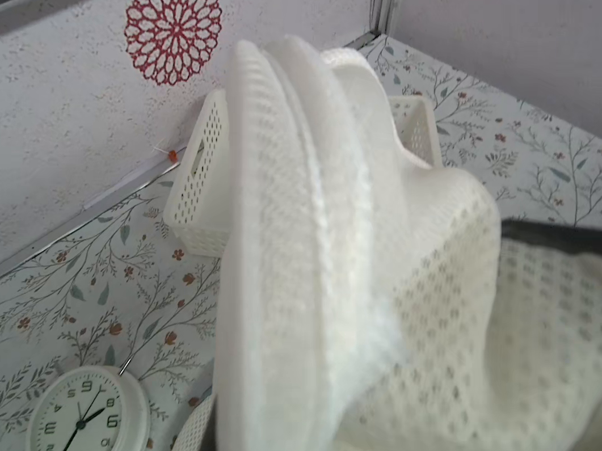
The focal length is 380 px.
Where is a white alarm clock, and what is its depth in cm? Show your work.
Pixel: (88, 421)
Edges: (27, 436), (145, 448)
Apparent size = sqrt((145 - 27)^2 + (448 - 436)^2) = 119 px
Physical size ≈ 11.3 cm
Distance from the camera = focal length * physical size / apparent size = 380 * 11.3 / 119 = 36.1 cm
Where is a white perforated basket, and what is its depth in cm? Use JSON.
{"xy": [198, 203], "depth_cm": 55.8}
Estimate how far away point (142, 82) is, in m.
0.586
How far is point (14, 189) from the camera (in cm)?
55.2
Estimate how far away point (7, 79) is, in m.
0.473
